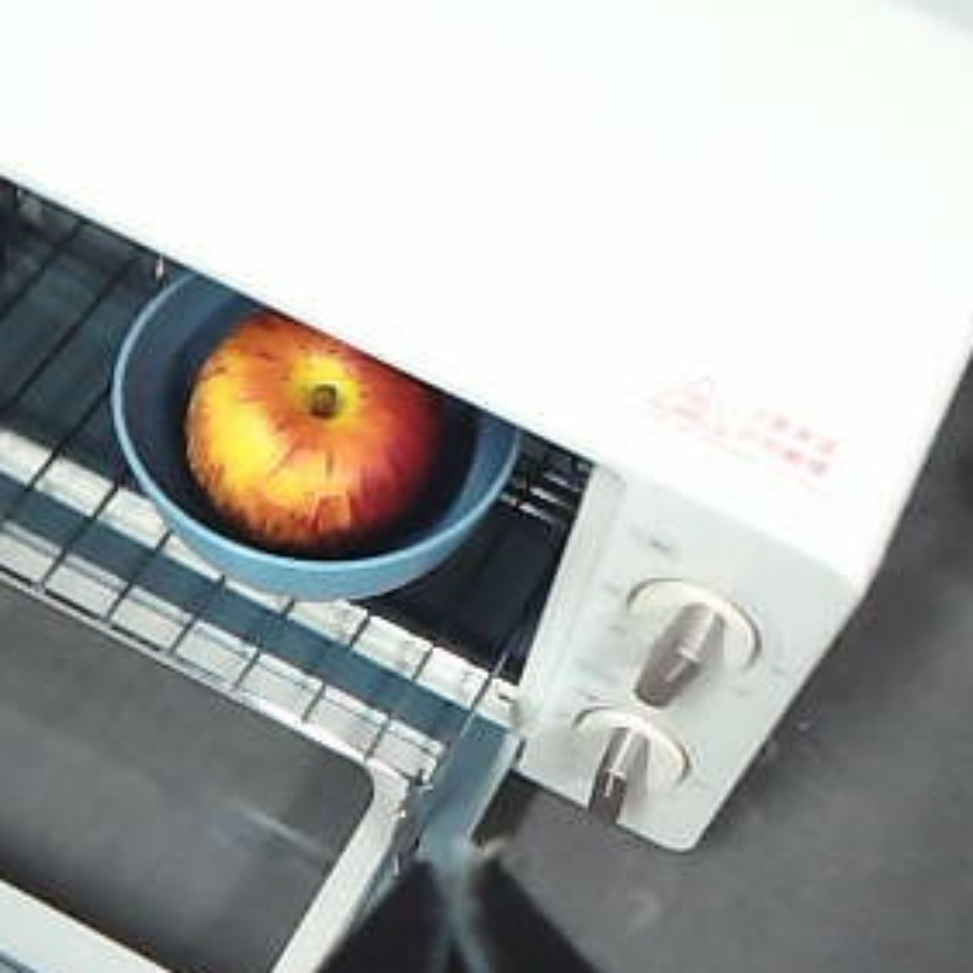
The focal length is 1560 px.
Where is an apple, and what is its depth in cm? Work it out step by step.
Position in the image: (313, 444)
Opposite edges: (194, 389), (417, 501)
Span in pixels = √((417 − 194)² + (501 − 389)²) = 250 px
Physical span ≈ 7.1 cm
Depth = focal length × physical span ÷ span in pixels = 1560 × 7.1 ÷ 250 = 44.3 cm
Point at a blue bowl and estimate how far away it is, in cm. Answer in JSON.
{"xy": [192, 316], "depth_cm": 46.4}
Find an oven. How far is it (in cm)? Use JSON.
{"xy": [36, 50], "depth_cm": 41.6}
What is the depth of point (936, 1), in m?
0.682
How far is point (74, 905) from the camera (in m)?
0.509
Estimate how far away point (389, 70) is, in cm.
42.9
